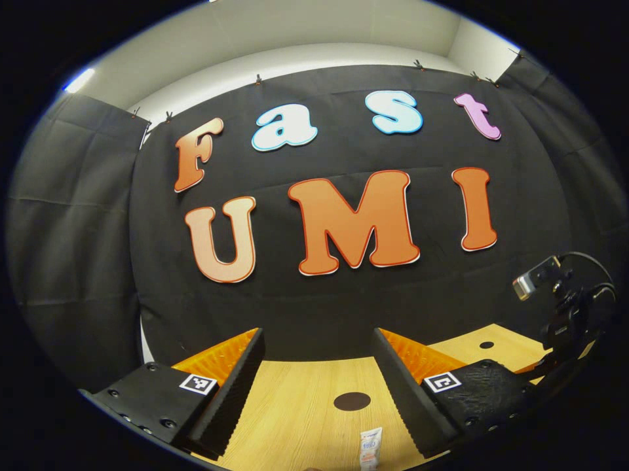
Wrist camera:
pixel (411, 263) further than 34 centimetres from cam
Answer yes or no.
Yes
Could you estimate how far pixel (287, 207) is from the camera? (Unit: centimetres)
Roughly 72.0 centimetres.
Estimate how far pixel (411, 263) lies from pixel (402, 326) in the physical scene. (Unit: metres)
Straight line: 0.261 metres.
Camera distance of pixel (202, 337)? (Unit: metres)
It's about 0.807 metres away.
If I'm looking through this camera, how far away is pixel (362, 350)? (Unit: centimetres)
I'd say 66.7 centimetres.
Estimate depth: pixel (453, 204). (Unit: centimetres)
Maybe 62.2 centimetres.
